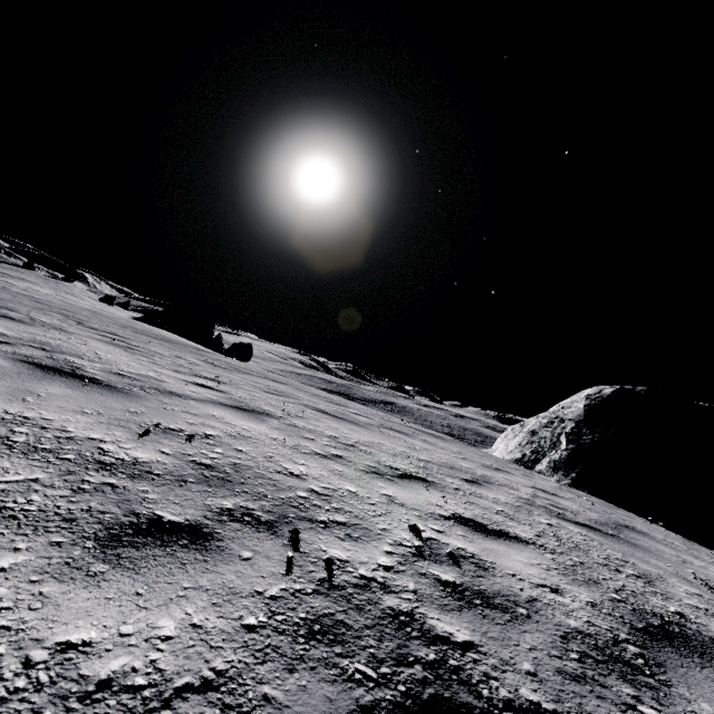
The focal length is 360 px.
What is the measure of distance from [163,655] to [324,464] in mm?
2233

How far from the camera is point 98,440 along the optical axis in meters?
2.11

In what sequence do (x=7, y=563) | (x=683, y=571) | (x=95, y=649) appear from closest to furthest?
1. (x=95, y=649)
2. (x=7, y=563)
3. (x=683, y=571)

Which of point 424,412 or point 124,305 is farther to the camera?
point 424,412

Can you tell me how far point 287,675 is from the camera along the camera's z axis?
0.96m

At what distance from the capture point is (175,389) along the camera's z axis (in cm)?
426

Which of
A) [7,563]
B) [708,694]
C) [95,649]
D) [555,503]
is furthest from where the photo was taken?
[555,503]

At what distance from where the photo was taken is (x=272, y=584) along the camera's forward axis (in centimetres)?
132

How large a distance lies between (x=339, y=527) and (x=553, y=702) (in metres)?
1.10

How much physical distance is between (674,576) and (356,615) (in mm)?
3824

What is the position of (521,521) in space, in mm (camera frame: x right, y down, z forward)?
(1585, 1585, 3439)

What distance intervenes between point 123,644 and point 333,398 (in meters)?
9.94

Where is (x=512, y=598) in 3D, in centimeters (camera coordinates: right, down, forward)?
(78, 121, 178)

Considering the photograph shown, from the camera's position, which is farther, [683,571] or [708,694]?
[683,571]

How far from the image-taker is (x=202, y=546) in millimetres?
1409

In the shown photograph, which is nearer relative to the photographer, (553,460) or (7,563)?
(7,563)

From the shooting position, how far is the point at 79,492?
1.51 metres

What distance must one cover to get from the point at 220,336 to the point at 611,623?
60571mm

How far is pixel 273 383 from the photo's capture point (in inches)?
372

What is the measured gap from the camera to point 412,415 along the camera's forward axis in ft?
229

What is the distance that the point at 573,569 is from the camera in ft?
8.33

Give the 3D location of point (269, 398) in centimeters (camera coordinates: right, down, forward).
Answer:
(-152, 73, 620)

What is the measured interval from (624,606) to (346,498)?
5.95 feet
